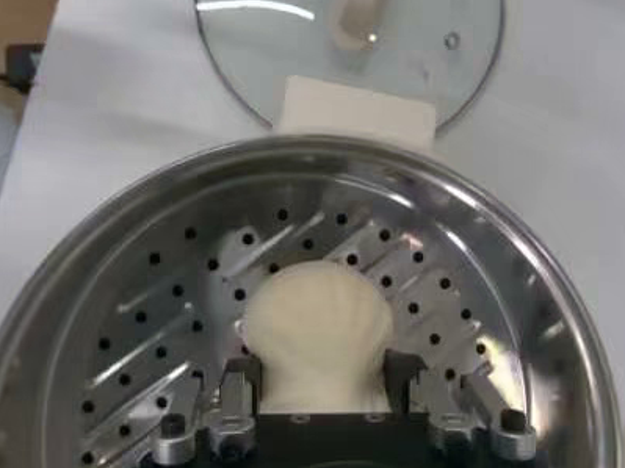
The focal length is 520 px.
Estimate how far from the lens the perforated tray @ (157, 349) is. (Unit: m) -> About 0.292 meters.
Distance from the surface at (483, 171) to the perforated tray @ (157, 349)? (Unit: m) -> About 0.329 meters.
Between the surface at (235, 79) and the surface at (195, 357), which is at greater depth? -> The surface at (235, 79).
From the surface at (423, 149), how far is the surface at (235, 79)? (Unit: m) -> About 0.243 meters.
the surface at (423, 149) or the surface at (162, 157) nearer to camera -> The surface at (423, 149).
